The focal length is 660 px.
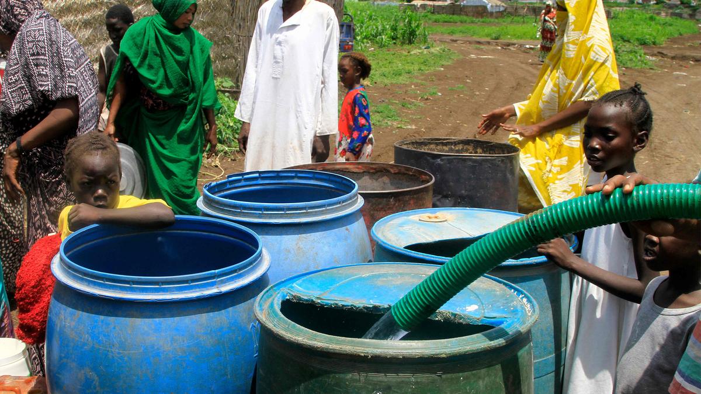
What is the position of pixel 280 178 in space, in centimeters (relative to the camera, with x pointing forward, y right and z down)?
(316, -33, -9)

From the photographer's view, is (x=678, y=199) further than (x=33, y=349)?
No

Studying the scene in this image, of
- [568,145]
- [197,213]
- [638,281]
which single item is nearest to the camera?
[638,281]

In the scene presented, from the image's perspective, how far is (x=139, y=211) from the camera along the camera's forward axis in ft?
7.54

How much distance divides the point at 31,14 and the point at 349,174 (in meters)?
1.87

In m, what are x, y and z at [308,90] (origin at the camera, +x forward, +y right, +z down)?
(4.23, -0.27, -0.68)

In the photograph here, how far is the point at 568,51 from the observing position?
3.51 meters

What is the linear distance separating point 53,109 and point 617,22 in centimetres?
3054

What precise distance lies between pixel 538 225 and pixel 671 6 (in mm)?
47663

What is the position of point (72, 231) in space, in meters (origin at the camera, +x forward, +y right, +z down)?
(2.56, -1.07, 0.13)

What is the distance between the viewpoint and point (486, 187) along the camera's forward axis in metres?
3.48

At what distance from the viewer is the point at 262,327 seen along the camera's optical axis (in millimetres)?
1815

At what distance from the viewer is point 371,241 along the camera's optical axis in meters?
3.17

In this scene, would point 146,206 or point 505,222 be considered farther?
point 505,222

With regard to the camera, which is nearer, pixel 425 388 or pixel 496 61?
pixel 425 388

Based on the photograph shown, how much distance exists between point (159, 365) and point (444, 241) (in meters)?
1.28

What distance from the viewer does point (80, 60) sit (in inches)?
136

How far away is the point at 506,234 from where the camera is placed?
1.65 m

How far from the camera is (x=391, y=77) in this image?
45.9ft

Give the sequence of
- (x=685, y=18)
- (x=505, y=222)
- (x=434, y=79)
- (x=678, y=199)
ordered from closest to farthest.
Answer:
(x=678, y=199) → (x=505, y=222) → (x=434, y=79) → (x=685, y=18)

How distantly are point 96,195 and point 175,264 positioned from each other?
1.40ft

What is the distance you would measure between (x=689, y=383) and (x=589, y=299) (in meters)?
0.72

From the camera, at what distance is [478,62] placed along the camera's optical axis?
1798cm
